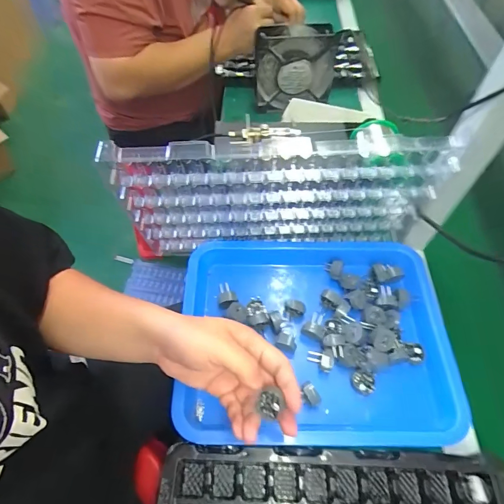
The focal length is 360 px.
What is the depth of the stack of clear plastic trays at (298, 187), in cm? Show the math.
Endpoints: (103, 176), (458, 167)
Actual size ≈ 43.8 cm
Size in pixels = √((458 − 103)² + (176 − 167)²) = 355 px
Distance = focal length × actual size ÷ size in pixels = 360 × 43.8 ÷ 355 = 44.4 cm
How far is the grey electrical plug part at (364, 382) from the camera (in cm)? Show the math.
Endpoints: (362, 371), (362, 394)
Actual size ≈ 2.9 cm
Size in pixels = 394 − 371 = 23 px
Distance = focal length × actual size ÷ size in pixels = 360 × 2.9 ÷ 23 = 45.4 cm
